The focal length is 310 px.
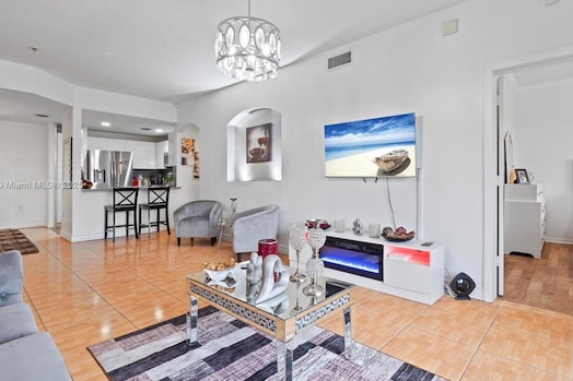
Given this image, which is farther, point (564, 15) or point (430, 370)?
point (564, 15)

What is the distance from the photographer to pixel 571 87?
5.22 m

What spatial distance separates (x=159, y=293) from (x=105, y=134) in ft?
23.4

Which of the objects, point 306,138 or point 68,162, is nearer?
point 306,138

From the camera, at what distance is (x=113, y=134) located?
8.84 meters

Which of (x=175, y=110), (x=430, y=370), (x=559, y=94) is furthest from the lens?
(x=175, y=110)

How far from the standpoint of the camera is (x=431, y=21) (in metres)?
3.21

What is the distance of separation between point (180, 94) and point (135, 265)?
3.57 meters

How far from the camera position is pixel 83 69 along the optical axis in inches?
192

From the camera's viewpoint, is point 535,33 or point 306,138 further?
point 306,138

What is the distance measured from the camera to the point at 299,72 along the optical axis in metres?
4.47

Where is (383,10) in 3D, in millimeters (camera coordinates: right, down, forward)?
(991, -1842, 3134)

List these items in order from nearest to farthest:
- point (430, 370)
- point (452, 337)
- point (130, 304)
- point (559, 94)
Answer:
point (430, 370) → point (452, 337) → point (130, 304) → point (559, 94)

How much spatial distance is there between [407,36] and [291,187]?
8.00 ft

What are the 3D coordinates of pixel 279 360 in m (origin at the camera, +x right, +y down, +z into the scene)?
(-0.03, 0.86, 1.59)

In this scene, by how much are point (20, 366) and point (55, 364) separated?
0.11 m

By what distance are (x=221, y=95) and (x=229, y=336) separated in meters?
4.64

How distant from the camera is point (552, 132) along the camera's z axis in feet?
17.7

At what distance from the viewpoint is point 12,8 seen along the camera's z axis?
3140mm

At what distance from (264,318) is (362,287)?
196 cm

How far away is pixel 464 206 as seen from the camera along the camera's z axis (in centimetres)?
303

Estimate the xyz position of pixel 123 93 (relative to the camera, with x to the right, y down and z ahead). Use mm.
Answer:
(-3252, -1946, 6274)

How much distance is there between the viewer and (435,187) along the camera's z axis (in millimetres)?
3216
